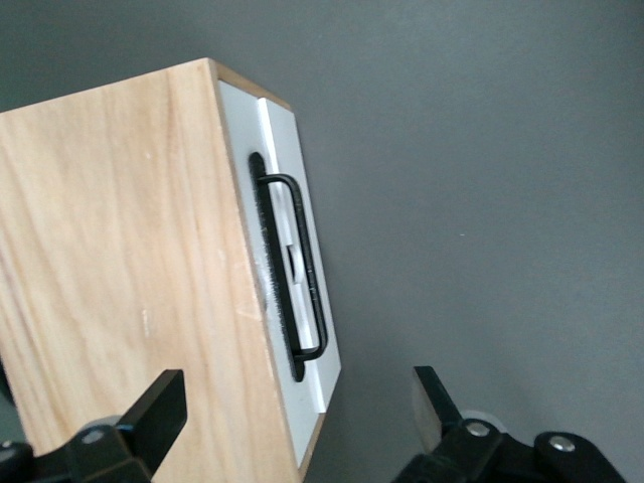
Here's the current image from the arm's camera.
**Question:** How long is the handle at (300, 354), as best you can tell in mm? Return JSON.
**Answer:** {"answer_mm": 168}

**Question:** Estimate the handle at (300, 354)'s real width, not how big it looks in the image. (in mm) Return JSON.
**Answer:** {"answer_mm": 35}

